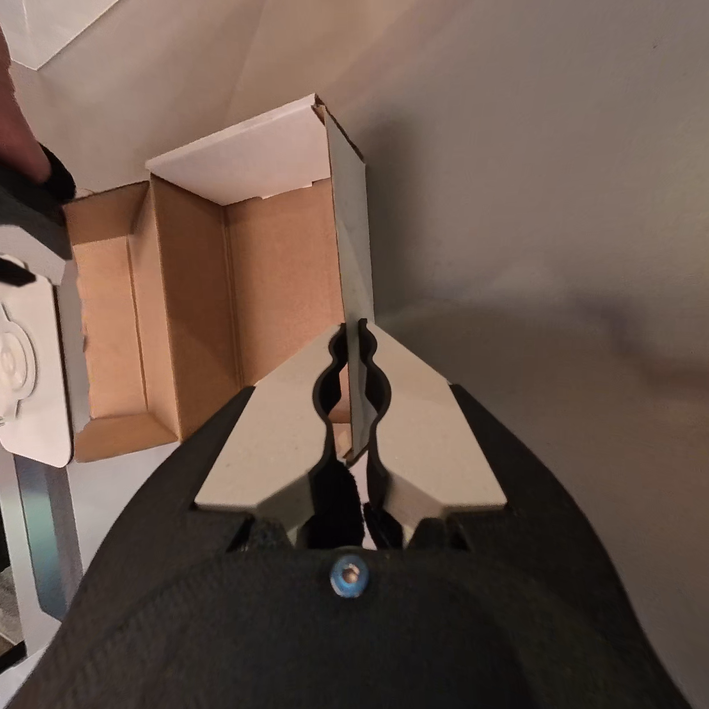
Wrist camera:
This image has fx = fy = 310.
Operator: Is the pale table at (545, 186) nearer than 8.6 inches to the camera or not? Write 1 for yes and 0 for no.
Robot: 1
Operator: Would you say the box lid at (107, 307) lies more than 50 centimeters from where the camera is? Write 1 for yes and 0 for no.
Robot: 0
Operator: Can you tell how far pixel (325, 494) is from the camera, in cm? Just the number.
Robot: 7.5
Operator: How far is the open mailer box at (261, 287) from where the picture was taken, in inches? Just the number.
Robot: 8.0
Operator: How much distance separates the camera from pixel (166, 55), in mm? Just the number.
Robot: 223
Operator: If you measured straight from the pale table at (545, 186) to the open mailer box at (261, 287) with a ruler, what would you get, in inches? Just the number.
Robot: 6.3
